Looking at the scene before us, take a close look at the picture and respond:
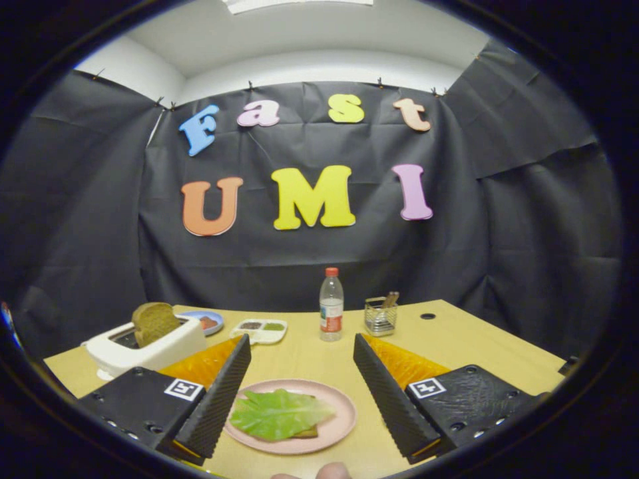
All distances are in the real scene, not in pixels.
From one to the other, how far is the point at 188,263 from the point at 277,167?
0.669 m

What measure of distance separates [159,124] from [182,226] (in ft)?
2.725

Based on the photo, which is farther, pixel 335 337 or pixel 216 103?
pixel 216 103

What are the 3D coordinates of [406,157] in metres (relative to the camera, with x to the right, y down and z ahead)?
(0.438, -0.470, 0.936)

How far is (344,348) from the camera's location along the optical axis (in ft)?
1.627

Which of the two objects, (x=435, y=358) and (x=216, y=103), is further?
(x=216, y=103)

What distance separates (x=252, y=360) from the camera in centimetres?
42.8

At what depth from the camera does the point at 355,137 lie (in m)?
0.949

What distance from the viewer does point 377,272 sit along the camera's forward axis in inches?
36.51

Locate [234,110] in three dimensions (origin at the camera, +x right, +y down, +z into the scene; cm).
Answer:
(-47.1, -85.1, 93.7)

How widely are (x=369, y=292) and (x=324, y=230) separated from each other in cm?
37.6

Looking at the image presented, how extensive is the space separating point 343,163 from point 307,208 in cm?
30.6

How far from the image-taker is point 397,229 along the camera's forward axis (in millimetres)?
928

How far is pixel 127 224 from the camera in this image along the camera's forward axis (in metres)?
0.733

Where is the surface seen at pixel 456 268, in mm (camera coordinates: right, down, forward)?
(675, 158, 890)

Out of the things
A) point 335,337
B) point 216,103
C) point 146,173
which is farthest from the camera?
point 216,103

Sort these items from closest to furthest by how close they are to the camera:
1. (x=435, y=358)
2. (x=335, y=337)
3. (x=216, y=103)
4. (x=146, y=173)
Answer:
(x=435, y=358), (x=335, y=337), (x=146, y=173), (x=216, y=103)

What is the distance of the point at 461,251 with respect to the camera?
0.885 metres

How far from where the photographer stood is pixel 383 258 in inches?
36.55

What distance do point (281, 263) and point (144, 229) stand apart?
0.749 meters

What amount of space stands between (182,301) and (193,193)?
2.034ft

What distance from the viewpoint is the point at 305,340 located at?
55.1 cm

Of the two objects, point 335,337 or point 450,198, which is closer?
point 335,337
